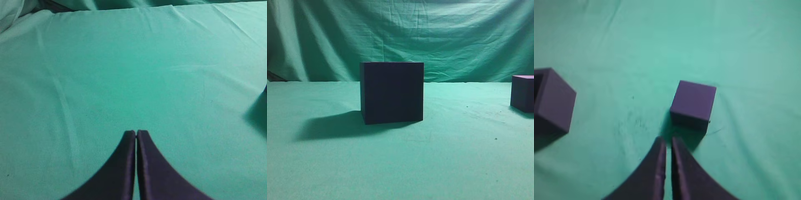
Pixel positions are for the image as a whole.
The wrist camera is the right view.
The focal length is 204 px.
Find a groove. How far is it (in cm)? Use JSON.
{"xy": [550, 102], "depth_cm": 28.8}
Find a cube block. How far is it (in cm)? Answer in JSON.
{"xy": [693, 104], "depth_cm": 28.2}
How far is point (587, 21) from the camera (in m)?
0.482
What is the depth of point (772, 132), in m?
0.306
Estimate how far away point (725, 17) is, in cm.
44.2
